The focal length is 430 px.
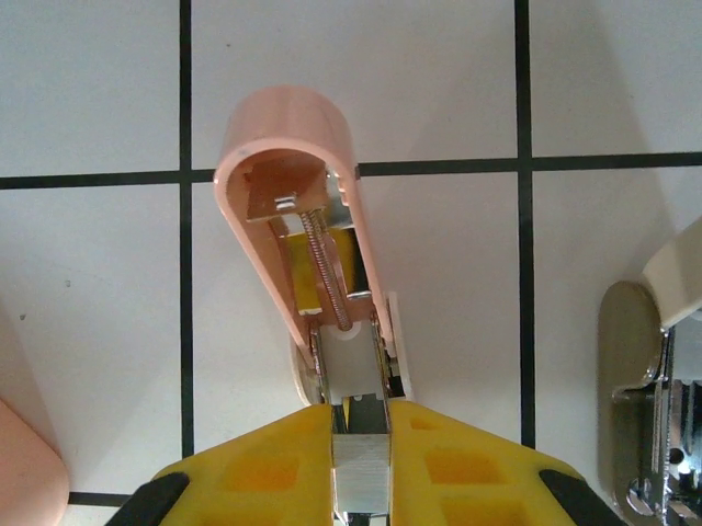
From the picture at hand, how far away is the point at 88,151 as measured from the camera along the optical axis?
5.33 inches

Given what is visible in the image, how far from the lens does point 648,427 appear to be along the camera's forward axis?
105 mm

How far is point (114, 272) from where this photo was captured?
5.28 inches

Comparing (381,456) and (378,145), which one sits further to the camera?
(378,145)

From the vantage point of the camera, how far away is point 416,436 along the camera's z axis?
0.07 meters

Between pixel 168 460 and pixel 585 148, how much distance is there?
153 millimetres

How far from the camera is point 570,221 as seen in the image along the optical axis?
0.12 meters

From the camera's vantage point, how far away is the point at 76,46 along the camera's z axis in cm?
13.6

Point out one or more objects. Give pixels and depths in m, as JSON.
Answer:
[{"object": "pink stapler", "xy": [287, 197], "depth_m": 0.067}]

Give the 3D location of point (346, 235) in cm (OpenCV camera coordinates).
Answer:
(-0.1, -0.6, 8.4)

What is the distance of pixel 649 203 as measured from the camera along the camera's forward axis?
11.8 centimetres

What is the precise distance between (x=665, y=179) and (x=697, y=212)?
0.01 metres

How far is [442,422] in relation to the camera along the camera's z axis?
0.08 meters

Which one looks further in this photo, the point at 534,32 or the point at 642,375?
the point at 534,32

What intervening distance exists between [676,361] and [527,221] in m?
0.05

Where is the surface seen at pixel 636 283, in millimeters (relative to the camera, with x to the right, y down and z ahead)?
(68, 4, 102)

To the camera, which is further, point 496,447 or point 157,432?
point 157,432

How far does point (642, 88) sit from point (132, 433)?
0.18m
